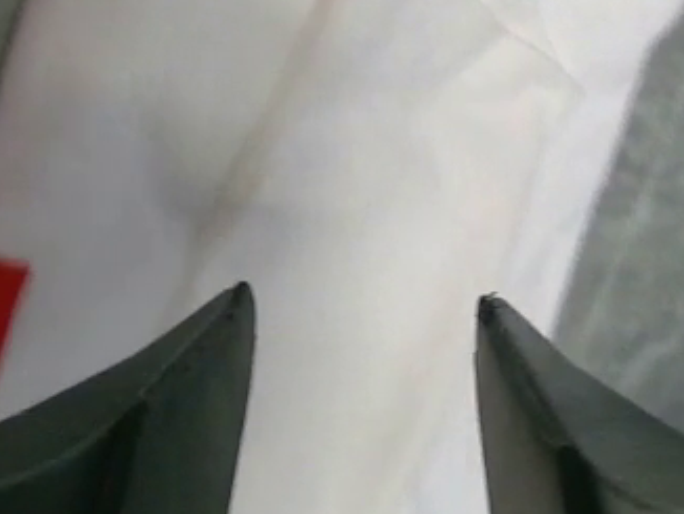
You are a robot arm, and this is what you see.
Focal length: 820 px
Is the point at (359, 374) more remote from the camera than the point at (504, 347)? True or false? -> true
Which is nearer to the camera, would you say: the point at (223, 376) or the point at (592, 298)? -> the point at (223, 376)
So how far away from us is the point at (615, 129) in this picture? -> 13.0 inches
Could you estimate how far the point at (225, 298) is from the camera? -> 5.5 inches
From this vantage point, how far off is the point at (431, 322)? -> 11.2 inches
